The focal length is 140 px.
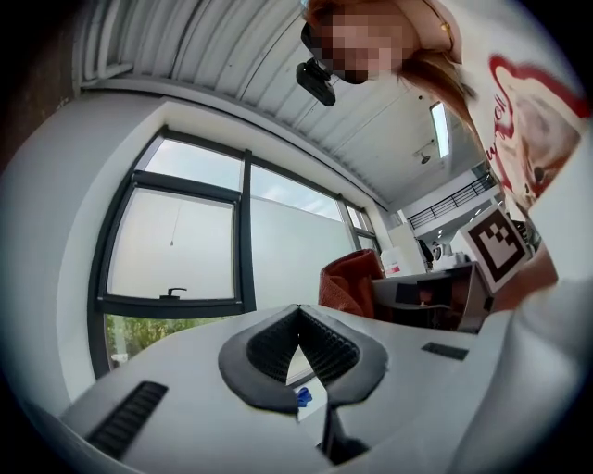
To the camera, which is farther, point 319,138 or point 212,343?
point 319,138

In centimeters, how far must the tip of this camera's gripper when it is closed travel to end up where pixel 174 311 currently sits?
91.7

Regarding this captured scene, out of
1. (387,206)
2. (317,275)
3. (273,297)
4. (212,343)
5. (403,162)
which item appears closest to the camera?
(212,343)

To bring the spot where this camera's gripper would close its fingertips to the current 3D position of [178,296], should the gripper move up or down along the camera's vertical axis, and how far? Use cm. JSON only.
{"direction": "down", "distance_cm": 29.7}

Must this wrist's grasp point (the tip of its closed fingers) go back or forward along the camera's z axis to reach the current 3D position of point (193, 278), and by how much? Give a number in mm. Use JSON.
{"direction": "forward", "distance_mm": 644}

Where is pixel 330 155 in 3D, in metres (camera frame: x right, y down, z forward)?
(0.463, -1.146, 1.803)

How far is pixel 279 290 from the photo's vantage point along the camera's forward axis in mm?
1085

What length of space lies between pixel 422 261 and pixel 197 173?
11.213 feet

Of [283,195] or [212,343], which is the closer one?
[212,343]

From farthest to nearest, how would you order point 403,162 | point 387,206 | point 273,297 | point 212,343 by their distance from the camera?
point 387,206 > point 403,162 > point 273,297 > point 212,343

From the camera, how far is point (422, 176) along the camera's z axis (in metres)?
2.424

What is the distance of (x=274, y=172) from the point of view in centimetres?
160.2

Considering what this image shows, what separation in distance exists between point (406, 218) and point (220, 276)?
3959mm

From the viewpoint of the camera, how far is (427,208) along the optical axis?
2587 mm

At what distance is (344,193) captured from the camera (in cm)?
238.9

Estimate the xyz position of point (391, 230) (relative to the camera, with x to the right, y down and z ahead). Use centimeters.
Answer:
(188.4, -11.2, 251.1)

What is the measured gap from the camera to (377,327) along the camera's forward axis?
0.215 feet

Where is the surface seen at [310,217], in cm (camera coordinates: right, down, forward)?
(16.4, -24.1, 171.6)

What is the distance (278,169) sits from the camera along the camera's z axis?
1.646m

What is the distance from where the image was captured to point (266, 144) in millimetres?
1373

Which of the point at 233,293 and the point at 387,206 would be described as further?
the point at 387,206

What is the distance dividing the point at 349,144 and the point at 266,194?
1469mm

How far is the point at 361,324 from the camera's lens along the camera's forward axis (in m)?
0.071

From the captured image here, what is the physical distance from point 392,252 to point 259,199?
1.532 m

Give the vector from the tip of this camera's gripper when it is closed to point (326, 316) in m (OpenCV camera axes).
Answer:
(0.012, 0.000, -0.024)

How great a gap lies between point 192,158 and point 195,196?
474 mm

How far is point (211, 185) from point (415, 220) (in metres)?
4.022
